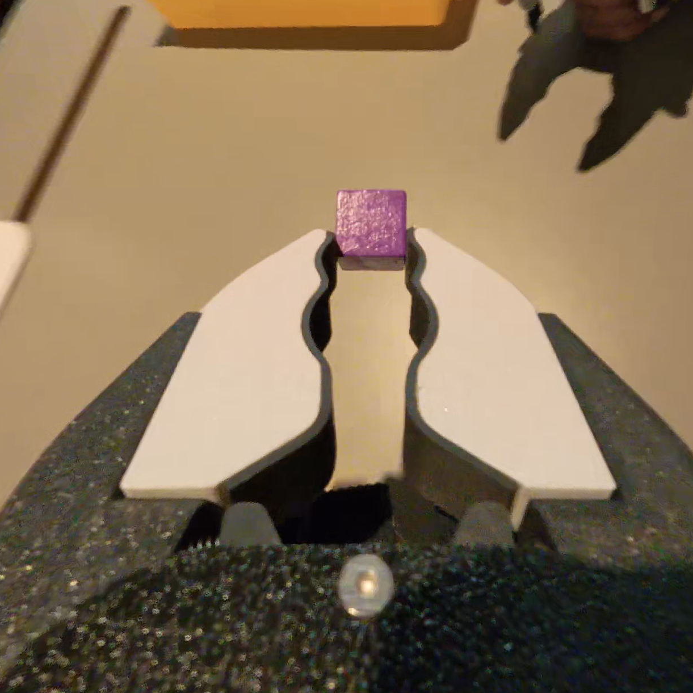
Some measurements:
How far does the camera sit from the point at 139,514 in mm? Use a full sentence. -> The z-distance from the camera to the point at 139,514 is 66 millimeters.
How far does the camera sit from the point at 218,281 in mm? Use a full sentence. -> The z-distance from the camera to the point at 218,281 is 321 millimeters.
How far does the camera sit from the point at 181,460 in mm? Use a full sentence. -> The z-distance from the camera to the point at 181,460 is 72 millimeters.
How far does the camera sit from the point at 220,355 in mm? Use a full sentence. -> The z-distance from the camera to the point at 220,355 is 87 millimeters.
